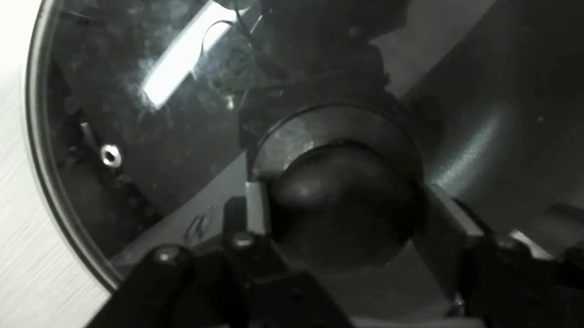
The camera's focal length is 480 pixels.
i need the depth for point (300,142)
(in centimetres) Roughly is fine.
Roughly 17 centimeters.
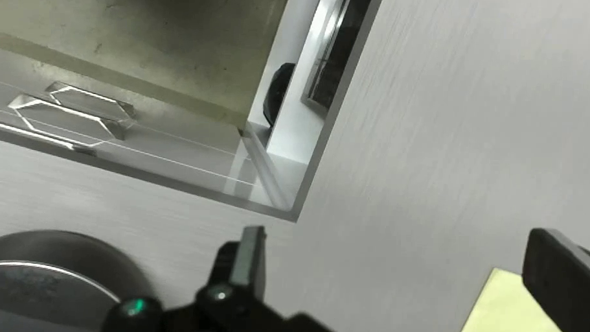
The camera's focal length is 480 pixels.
i need the depth for the lid @ (31,306)
(in centimetres) Roughly is fine.
Roughly 45 centimeters.
